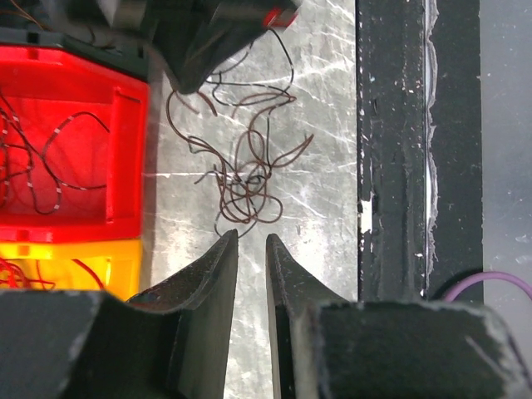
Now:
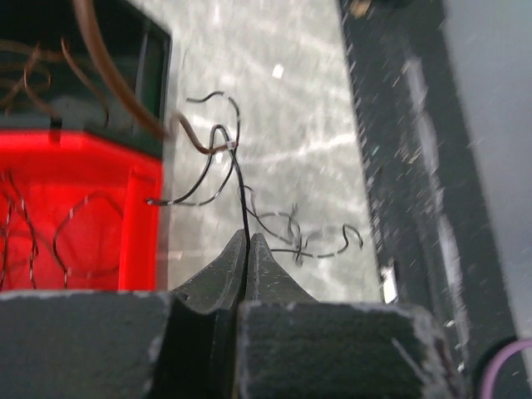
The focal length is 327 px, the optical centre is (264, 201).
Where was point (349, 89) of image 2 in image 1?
[354, 6]
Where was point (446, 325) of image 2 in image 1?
[417, 255]
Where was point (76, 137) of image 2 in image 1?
[55, 53]
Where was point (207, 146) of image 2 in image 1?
hidden
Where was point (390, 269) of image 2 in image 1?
[370, 201]
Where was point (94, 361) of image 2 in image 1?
on the gripper
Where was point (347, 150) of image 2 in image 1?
[344, 76]
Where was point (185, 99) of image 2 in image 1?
hidden
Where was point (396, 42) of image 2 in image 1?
out of view
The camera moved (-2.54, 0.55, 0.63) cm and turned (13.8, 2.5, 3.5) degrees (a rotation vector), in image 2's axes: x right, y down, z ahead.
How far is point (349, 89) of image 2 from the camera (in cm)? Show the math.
Match in image 1: (354, 6)
Lens distortion: small
With the camera's turn undone = (354, 6) rotated by (-13.8, -2.5, -3.5) degrees = (322, 98)
Shift in x = 322 - 349 = -27 px
Pixels from centre = 322 - 264 = 58 px
Depth = (focal length * move right - pixels from centre * move ahead) / shift = (327 * (-2.54) - 58 * 0.63) / (-27) = (-830.58 - 36.54) / (-27) = -867.12 / (-27) = 32.1 cm
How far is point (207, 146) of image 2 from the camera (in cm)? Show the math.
Match in image 1: hidden, so can't triangulate
Depth by eye ≈ 29.2 cm
